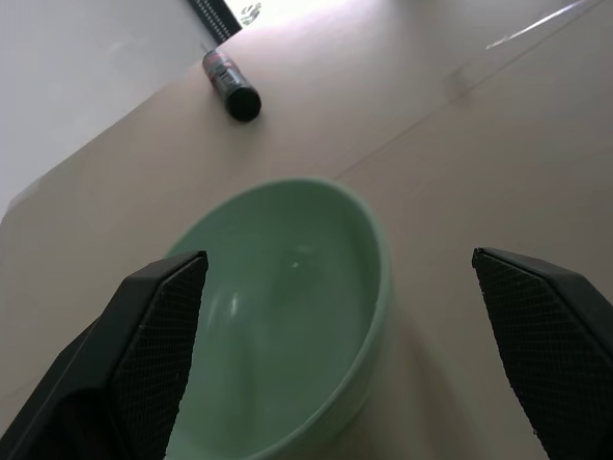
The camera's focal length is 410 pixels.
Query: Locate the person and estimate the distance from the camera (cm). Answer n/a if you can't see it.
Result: n/a
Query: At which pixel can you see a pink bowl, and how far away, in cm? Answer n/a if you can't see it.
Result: n/a
Query: What's the distance from my viewpoint to the green bowl @ (284, 309)? [cm]
Answer n/a if you can't see it.
Result: approx. 21 cm
